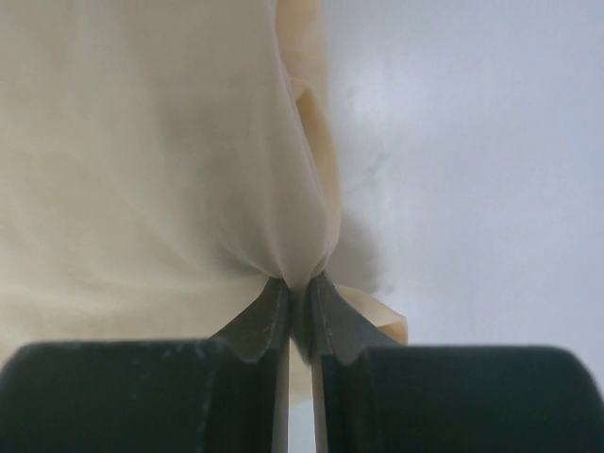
Input: Where along the depth axis is the cloth at (160,142), counting from the camera? Measure in cm. Digits only.
Output: 13.6
Input: Does point (28,90) lie farther from the camera than point (545,334)? True or false?
Output: False
Input: is point (71,255) further away than 10 cm from cam
True or false?
Output: True
